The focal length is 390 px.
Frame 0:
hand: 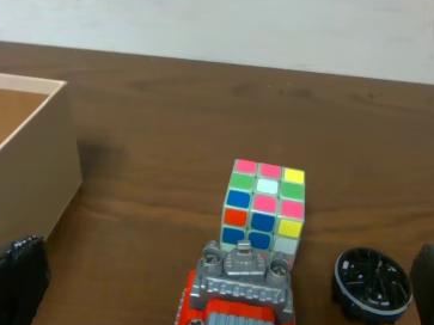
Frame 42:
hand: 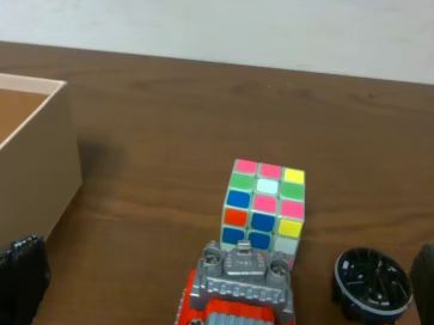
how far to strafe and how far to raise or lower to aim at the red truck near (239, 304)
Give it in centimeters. 0.6 cm right, 8.8 cm down
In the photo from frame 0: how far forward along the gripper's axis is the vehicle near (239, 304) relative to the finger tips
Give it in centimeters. 6.6 cm
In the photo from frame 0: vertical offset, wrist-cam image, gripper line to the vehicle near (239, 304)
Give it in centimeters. 8.7 cm down
